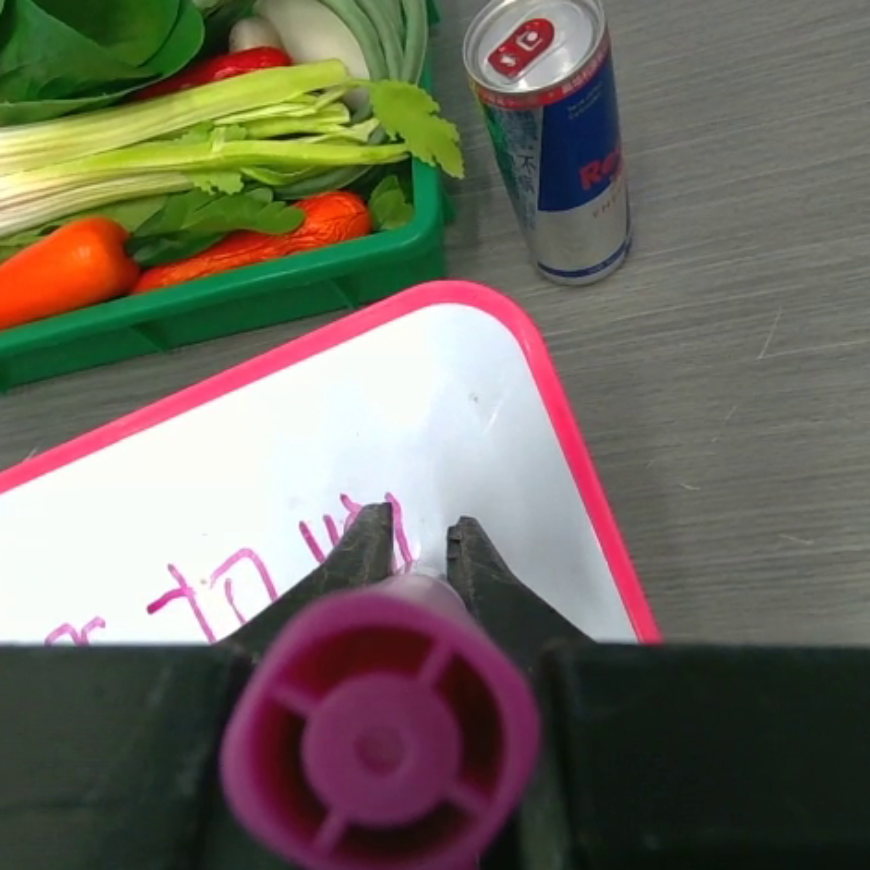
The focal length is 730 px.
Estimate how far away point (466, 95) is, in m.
0.43
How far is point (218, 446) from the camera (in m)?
0.20
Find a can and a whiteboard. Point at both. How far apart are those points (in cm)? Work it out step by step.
Can: pixel (534, 54), depth ≈ 25.3 cm
Whiteboard: pixel (154, 531), depth ≈ 19.9 cm
Offset in the image plane ≈ 19.7 cm
Depth offset = 25.3 - 19.9 = 5.4 cm
Total distance = √(offset in the image plane² + depth offset²) = √(19.7² + 5.4²) = 20.4 cm
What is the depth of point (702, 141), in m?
0.37
